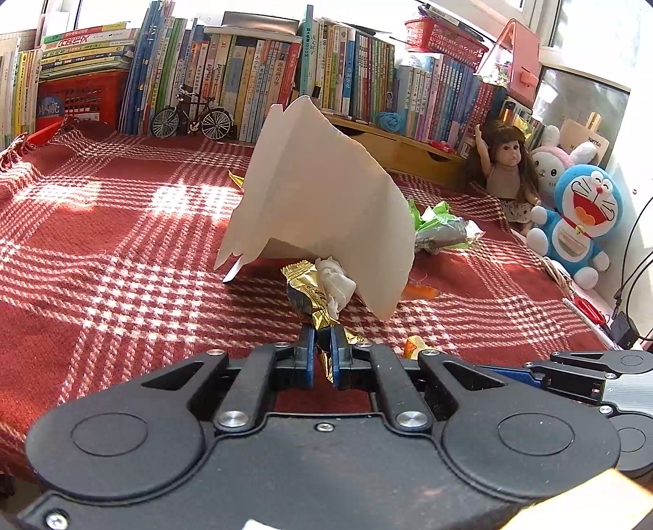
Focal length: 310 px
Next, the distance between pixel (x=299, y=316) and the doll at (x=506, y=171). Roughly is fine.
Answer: 62 centimeters.
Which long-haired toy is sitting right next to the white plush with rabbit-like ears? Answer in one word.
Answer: Doll
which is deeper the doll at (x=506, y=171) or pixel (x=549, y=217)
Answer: The doll at (x=506, y=171).
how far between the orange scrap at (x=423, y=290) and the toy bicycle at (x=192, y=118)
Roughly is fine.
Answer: 55 centimeters.
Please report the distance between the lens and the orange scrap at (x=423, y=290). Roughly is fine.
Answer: 30 centimeters.
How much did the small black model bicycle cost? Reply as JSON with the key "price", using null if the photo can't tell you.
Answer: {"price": null}
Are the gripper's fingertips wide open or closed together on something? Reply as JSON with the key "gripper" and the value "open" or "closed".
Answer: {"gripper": "closed"}
